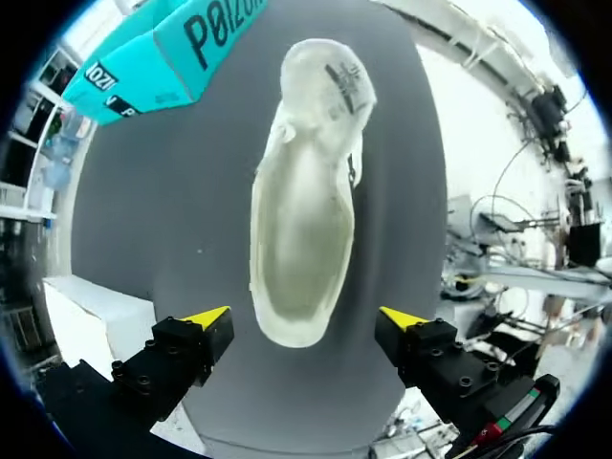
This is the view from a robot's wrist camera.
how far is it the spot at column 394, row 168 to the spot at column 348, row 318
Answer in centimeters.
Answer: 20.3 cm
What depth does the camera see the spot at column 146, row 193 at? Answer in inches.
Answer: 8.6 in
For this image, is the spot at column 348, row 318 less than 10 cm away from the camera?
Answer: no
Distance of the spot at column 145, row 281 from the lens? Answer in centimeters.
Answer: 21.5 cm
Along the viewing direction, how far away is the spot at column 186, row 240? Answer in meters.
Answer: 0.221 m
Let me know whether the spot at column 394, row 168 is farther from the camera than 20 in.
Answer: no
